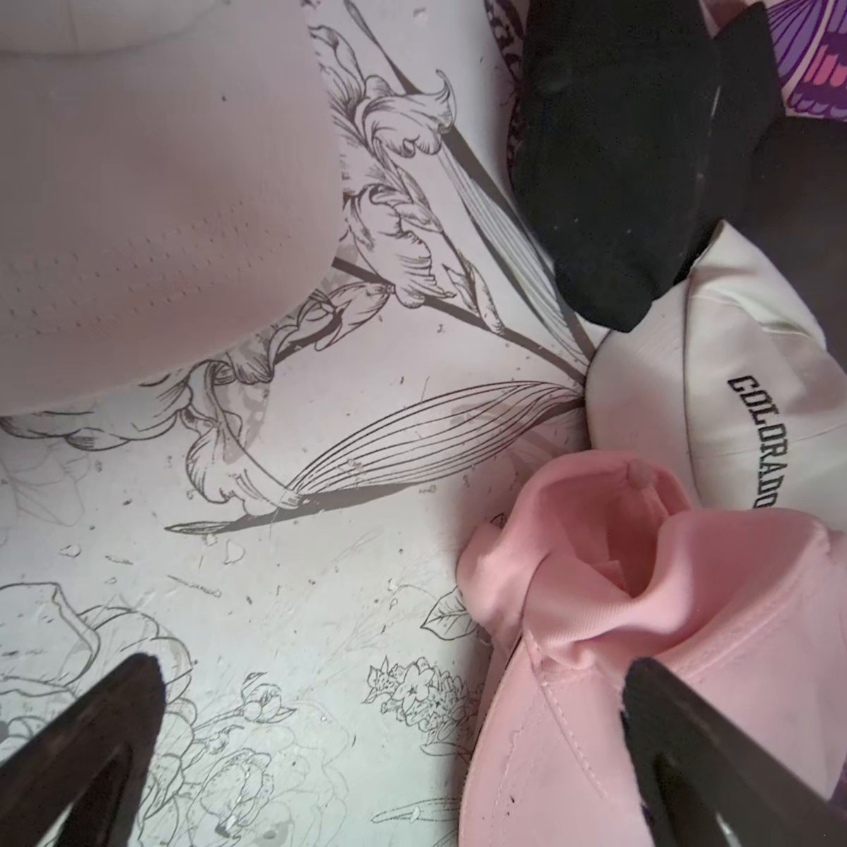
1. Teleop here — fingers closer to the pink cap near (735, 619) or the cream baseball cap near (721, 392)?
pink cap
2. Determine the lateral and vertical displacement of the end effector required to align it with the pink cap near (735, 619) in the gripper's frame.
11.7 cm right, 4.4 cm down
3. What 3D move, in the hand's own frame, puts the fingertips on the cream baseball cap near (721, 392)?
20.1 cm right, 3.3 cm down, 20.4 cm forward
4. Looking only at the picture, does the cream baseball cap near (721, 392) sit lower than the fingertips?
no
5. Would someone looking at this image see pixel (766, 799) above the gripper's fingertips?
no
